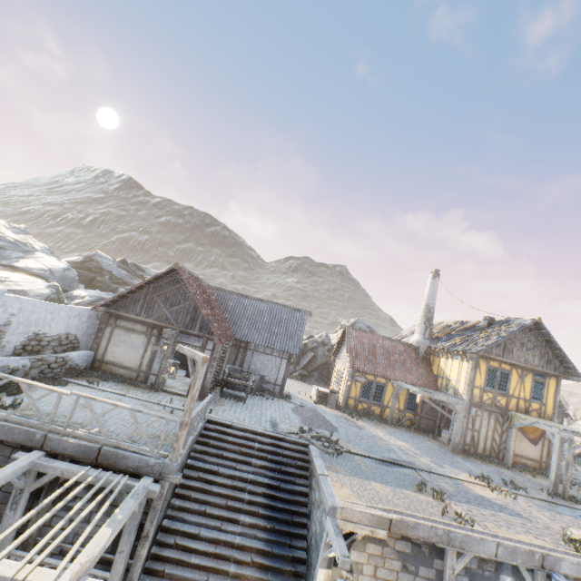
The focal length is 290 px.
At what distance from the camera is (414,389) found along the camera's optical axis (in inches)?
683

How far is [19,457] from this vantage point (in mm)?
7012

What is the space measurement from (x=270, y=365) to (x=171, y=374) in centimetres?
1111

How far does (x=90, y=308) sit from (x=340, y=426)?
13.9 meters

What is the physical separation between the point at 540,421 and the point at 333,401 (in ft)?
37.6

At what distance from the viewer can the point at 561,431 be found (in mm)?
14523

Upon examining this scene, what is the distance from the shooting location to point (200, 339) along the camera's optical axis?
14.3 m

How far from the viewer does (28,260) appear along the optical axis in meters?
21.7

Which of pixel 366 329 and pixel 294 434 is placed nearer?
pixel 294 434

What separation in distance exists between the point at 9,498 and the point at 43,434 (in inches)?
66.3

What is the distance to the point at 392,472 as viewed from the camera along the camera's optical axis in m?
11.6

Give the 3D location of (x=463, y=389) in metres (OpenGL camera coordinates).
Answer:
(10.65, -6.12, -17.89)

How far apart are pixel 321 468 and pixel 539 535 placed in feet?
24.1

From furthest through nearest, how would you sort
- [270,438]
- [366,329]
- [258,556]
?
[366,329]
[270,438]
[258,556]

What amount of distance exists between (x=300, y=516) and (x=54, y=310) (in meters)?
12.2

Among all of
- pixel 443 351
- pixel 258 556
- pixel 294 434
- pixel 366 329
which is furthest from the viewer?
pixel 366 329

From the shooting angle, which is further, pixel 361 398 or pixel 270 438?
pixel 361 398

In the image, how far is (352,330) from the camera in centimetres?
2250

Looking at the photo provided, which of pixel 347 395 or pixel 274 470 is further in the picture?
pixel 347 395

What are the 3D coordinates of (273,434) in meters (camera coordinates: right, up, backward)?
(-0.70, -5.99, -12.10)

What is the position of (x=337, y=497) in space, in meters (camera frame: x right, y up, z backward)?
(1.38, -6.09, -8.56)

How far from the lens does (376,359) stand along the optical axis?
21.1 metres

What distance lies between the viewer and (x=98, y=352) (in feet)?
45.4
